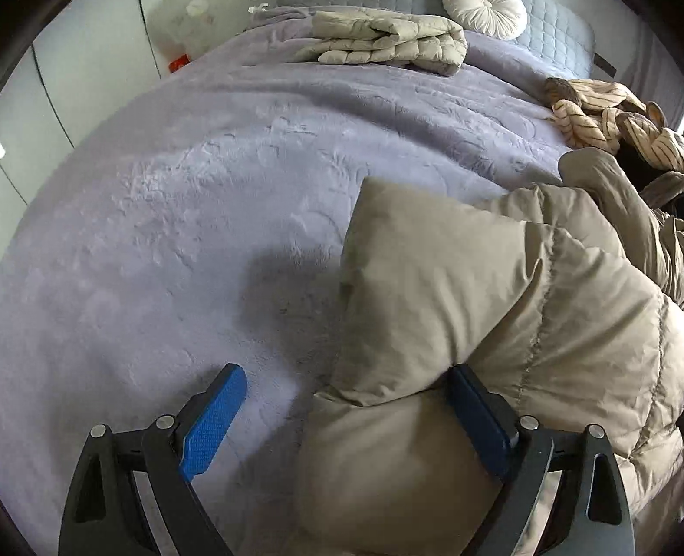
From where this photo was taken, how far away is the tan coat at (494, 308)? Approximately 92mm.
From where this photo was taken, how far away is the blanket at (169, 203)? Approximately 181mm.
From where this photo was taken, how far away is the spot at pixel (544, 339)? Approximately 87mm.
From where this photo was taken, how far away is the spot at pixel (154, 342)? Approximately 120mm.
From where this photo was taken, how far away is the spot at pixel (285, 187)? Approximately 178mm.
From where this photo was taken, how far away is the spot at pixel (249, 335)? Approximately 122mm.
